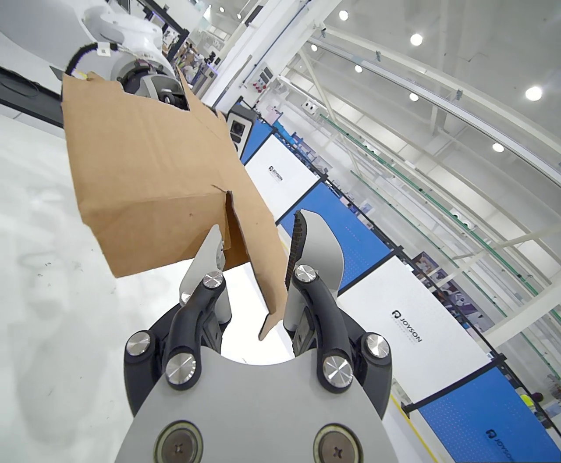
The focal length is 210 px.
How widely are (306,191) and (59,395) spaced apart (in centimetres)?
319.0

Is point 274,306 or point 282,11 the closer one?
point 274,306

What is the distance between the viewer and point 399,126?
4191 mm

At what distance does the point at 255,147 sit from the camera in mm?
3481

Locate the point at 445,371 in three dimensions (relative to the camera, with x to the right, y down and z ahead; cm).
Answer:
(191.3, 148.3, 204.3)

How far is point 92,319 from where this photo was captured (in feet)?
0.93

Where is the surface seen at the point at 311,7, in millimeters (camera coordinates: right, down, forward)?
(683, -3192, 2758)

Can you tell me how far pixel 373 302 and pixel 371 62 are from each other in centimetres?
397.5

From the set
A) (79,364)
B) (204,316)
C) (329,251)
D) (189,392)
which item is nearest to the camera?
(189,392)

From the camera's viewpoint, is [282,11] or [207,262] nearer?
[207,262]

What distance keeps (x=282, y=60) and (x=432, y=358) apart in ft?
15.08

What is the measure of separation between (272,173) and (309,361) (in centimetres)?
364.1

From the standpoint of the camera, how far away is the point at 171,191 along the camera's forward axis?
127 millimetres

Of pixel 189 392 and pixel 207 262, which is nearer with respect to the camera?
pixel 189 392

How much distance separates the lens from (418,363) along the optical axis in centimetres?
219.4

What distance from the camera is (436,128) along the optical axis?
376.2 centimetres

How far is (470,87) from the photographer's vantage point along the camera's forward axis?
2.52m

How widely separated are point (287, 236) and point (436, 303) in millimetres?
1998

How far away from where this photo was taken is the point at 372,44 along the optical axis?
329.2 centimetres

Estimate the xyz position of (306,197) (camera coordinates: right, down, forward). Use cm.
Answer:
(61.6, -47.6, 322.0)

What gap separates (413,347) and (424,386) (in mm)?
409

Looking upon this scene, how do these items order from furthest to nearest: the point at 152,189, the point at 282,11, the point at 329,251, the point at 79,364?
the point at 282,11, the point at 79,364, the point at 152,189, the point at 329,251

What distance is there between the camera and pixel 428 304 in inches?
87.10
